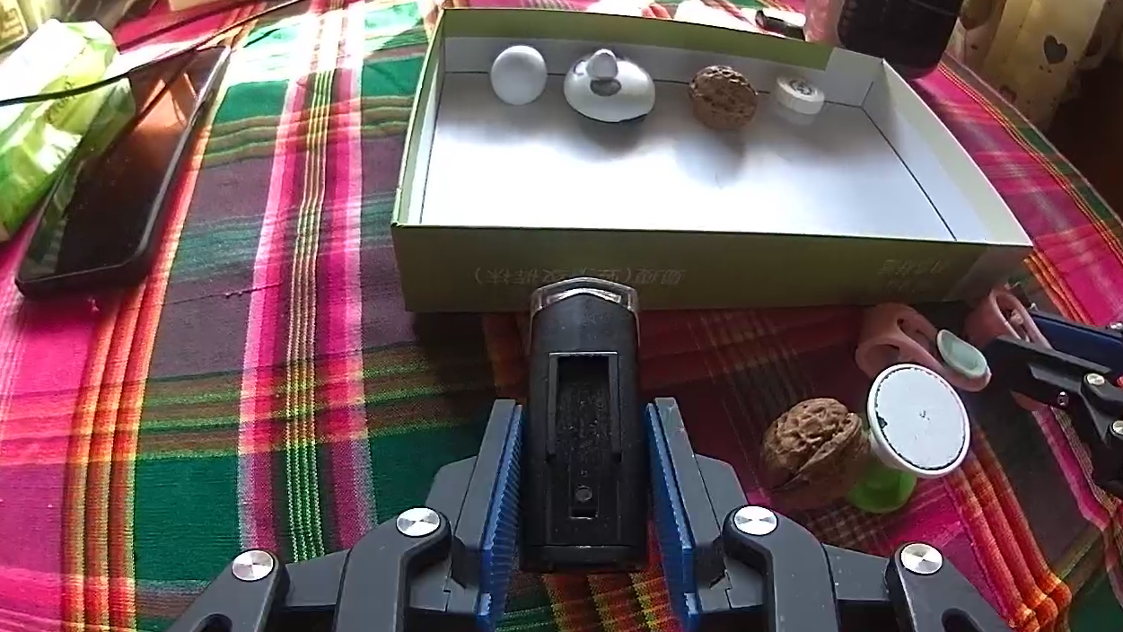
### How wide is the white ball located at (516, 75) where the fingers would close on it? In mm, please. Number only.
25

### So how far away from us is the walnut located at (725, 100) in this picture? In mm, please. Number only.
228

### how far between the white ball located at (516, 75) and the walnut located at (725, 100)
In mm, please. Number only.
92

